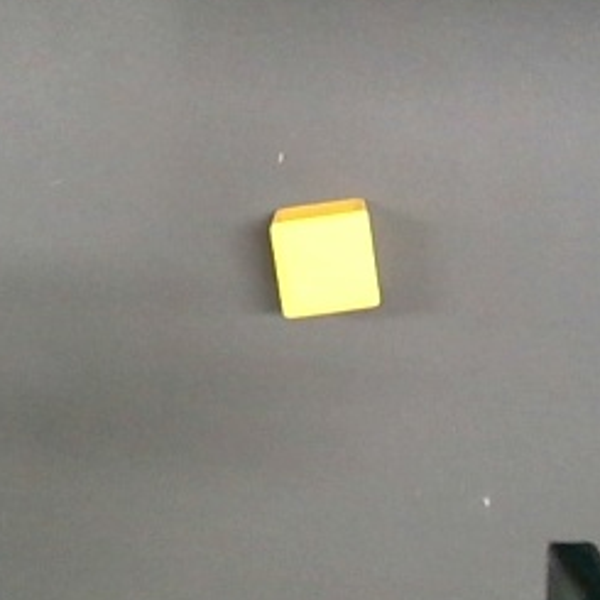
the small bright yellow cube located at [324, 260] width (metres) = 0.05
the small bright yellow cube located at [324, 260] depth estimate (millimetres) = 490
